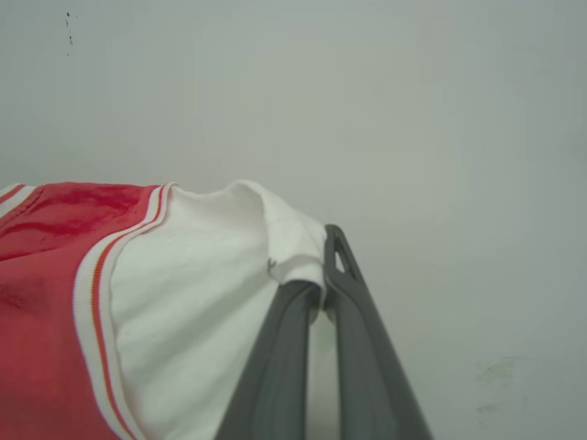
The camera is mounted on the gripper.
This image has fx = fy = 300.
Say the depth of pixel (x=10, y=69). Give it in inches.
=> Its depth is about 14.9 in.
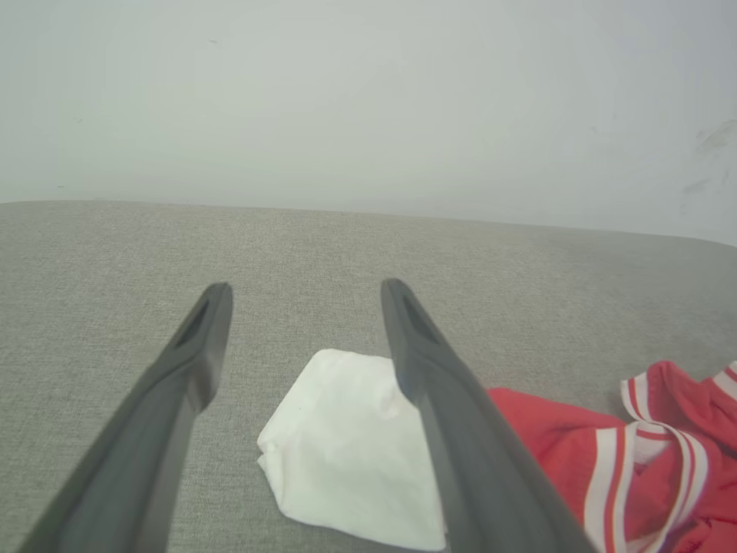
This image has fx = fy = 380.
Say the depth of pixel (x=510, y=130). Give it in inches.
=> Its depth is about 24.1 in.
